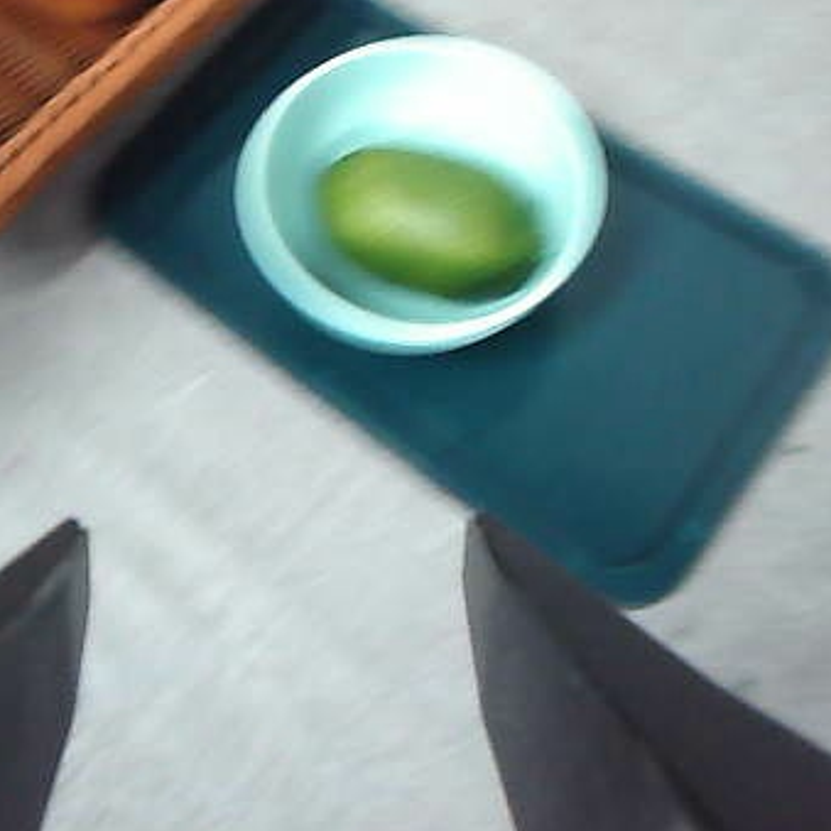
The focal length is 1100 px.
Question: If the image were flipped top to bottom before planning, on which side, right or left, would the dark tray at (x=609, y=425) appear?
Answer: Right.

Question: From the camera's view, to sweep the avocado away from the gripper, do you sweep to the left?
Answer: No.

